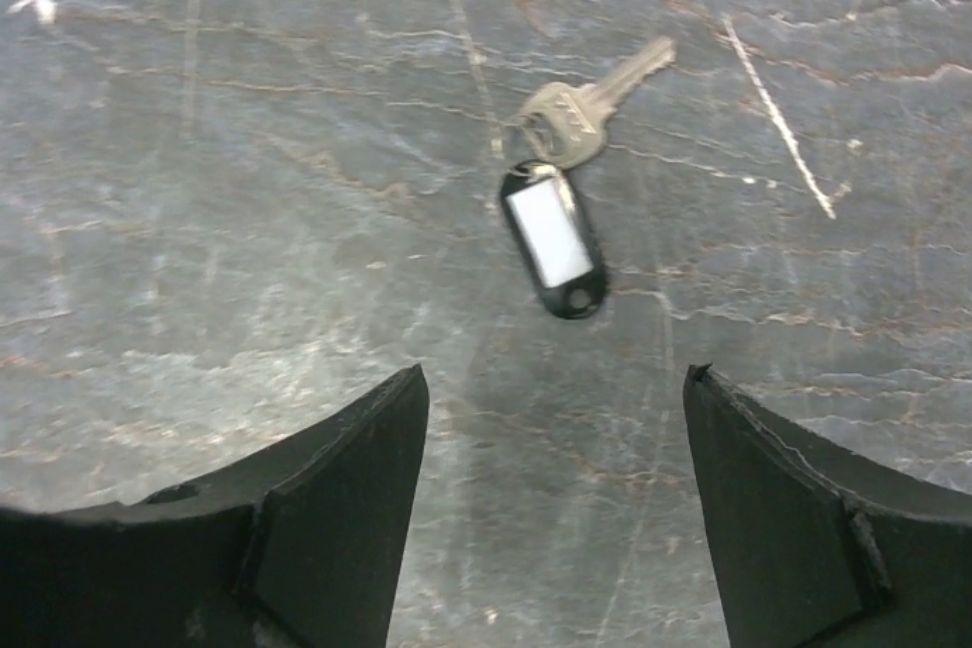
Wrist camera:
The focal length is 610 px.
the small metal key at pixel (567,106) camera range: 18 centimetres
claw tip to the black-tagged metal key at pixel (550,226) distance: 5 centimetres
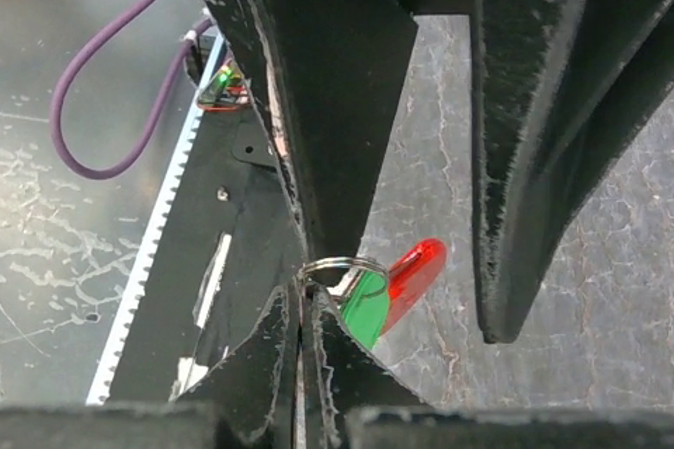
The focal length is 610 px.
the green-tagged key at pixel (367,305) camera range: 17 centimetres
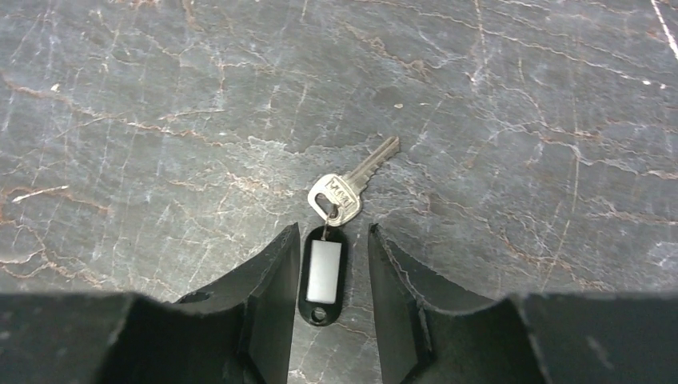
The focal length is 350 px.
the black-tagged metal key at pixel (325,247) camera range: 17 centimetres
